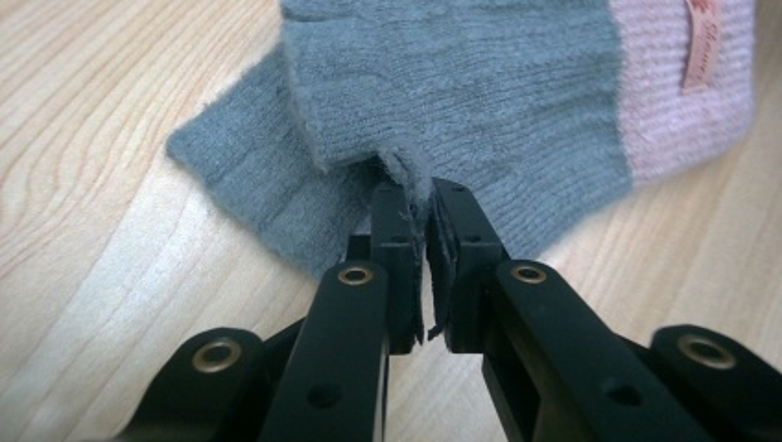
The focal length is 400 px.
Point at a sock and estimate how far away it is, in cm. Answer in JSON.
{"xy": [511, 96], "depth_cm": 13.5}
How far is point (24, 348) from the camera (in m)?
0.111
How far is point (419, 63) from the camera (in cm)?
13.2
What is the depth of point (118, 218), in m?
0.125
